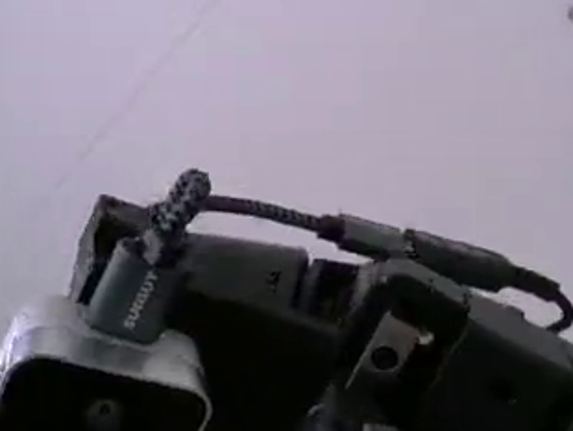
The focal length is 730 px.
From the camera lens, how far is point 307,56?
31.43 inches

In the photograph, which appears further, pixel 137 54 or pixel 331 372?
pixel 137 54

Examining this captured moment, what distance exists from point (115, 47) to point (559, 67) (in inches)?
19.38

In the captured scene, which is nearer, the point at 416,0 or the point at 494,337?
the point at 494,337

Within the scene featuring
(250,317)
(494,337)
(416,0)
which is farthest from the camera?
(416,0)

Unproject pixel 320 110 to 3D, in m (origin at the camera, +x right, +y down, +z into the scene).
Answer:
(0.039, -0.117, 0.806)

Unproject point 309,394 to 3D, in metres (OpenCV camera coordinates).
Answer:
(0.006, 0.043, 0.175)

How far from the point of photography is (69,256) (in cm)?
83.5

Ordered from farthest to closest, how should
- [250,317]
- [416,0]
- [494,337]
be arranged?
1. [416,0]
2. [250,317]
3. [494,337]

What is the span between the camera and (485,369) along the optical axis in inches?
5.84

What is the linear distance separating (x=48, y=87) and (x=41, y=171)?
9.1 centimetres

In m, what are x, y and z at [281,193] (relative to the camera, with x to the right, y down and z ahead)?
(-0.004, -0.025, 0.820)

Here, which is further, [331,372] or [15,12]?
[15,12]

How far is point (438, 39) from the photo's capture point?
79.2cm

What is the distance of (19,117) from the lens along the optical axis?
0.817 metres

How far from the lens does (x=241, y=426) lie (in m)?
0.178

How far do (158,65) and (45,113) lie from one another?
134 mm

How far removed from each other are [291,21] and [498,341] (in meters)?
0.690

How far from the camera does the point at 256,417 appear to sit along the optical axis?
0.580 ft

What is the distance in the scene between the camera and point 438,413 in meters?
0.152

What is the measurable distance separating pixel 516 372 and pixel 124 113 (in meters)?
0.717

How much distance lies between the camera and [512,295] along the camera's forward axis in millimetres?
827

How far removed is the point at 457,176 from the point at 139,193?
0.357 metres
